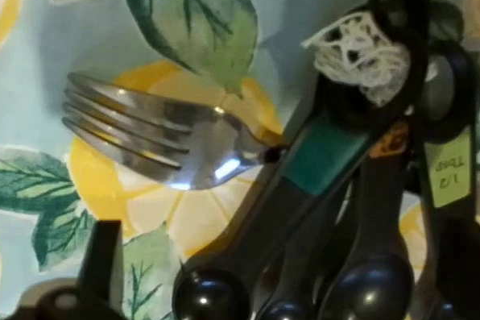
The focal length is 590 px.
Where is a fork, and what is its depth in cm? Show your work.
Pixel: (210, 147)
Edge pixels: (64, 114), (263, 165)
Span in the image = √((263 − 64)² + (165 − 114)²) = 205 px
Real span ≈ 6.8 cm
Depth = focal length × real span ÷ span in the image = 590 × 6.8 ÷ 205 = 19.6 cm
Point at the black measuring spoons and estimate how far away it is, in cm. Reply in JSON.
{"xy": [375, 214], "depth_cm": 20.0}
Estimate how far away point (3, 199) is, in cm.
21.1
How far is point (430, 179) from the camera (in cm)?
19.3
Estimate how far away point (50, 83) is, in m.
0.190
